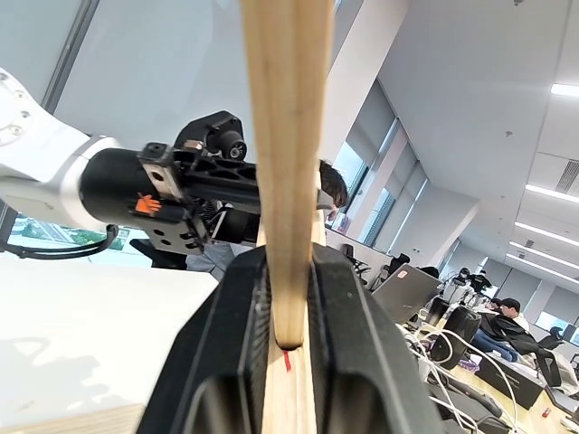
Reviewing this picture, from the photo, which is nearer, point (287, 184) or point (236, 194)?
point (287, 184)

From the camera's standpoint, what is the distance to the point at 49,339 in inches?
12.55

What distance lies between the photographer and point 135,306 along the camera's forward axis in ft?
1.50

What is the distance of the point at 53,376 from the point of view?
278 mm

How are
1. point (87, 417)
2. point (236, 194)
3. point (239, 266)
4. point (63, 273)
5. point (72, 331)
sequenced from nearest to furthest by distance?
point (239, 266) < point (236, 194) < point (87, 417) < point (72, 331) < point (63, 273)

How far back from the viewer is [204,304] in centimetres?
6.7

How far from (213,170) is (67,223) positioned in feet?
0.42

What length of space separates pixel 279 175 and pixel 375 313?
3.8 centimetres

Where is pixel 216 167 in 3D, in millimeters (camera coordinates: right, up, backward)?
(-44, 39, -166)

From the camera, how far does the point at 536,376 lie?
3.217 ft

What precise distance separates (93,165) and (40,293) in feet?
1.04

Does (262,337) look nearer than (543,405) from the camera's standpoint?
Yes

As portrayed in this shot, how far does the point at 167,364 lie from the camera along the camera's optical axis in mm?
56

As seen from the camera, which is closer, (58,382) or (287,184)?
(287,184)

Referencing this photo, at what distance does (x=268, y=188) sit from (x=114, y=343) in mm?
405

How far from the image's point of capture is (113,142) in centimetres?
21.0

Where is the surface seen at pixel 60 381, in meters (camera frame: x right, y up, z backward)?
(-0.235, -0.153, -0.277)

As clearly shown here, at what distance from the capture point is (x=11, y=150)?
18.0cm

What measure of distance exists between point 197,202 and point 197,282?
512mm

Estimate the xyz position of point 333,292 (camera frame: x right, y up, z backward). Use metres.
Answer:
(0.011, -0.015, -0.068)

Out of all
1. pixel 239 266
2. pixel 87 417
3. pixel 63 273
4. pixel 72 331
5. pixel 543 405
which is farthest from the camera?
pixel 543 405

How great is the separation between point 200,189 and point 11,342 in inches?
12.37

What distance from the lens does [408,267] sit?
63.9 centimetres
